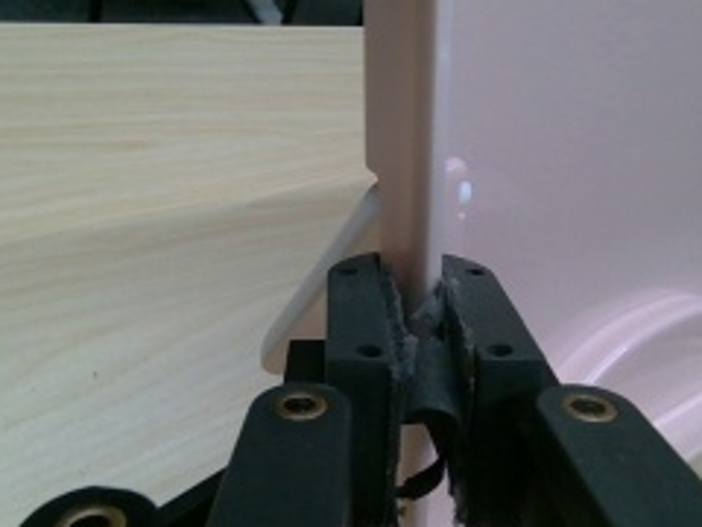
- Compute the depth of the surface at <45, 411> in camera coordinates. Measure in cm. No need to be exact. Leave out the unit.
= 25
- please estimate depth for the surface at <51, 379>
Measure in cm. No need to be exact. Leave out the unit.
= 25
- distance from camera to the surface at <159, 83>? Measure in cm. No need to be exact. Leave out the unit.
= 40
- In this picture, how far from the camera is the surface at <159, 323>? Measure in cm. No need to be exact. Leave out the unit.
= 29
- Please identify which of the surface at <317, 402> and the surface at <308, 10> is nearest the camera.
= surface at <317, 402>
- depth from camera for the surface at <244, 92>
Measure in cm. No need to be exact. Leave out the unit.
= 42
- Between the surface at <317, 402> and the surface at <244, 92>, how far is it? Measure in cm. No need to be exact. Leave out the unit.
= 38
